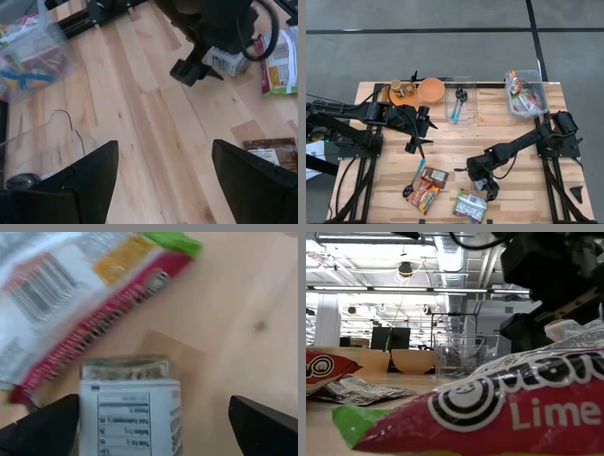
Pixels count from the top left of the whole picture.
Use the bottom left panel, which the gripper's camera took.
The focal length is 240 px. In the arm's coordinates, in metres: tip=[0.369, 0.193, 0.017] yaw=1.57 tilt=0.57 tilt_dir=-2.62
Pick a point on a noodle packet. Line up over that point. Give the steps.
Noodle packet: at (57, 301)
Spot straight below the gripper: (156, 404)
Gap right in the picture ≈ -0.045 m
Gap up in the picture ≈ 0.049 m
Picture right, in the arm's axes = (cos(yaw), sin(yaw)) = (cos(1.57), sin(1.57)) = (0.001, 1.000)
Picture up, in the arm's axes = (-sin(yaw), cos(yaw)) = (-1.000, 0.001)
Move = gap right × picture right + gap up × picture up = -0.045 × (0.001, 1.000) + 0.049 × (-1.000, 0.001) = (-0.049, -0.045) m
New position = tip + move = (0.369, 0.193) + (-0.049, -0.045) = (0.320, 0.148) m
Distance to move = √((-0.049)² + (-0.045)²) = 0.067 m
Lined up before moving (within 0.02 m)? 0.067 ≥ 0.02, so no
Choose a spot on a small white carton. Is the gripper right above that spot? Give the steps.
Small white carton: at (129, 425)
Spot straight below the gripper: (156, 404)
Gap right in the picture ≈ -0.007 m
Gap up in the picture ≈ -0.008 m
Picture right, in the arm's axes = (cos(yaw), sin(yaw)) = (cos(1.57), sin(1.57)) = (0.001, 1.000)
Picture up, in the arm's axes = (-sin(yaw), cos(yaw)) = (-1.000, 0.001)
Move = gap right × picture right + gap up × picture up = -0.007 × (0.001, 1.000) + (-0.008) × (-1.000, 0.001) = (0.008, -0.007) m
New position = tip + move = (0.369, 0.193) + (0.008, -0.007) = (0.377, 0.186) m
Distance to move = √(0.008² + (-0.007)²) = 0.011 m
Lined up (within 0.02 m)? 0.011 < 0.02, so yes
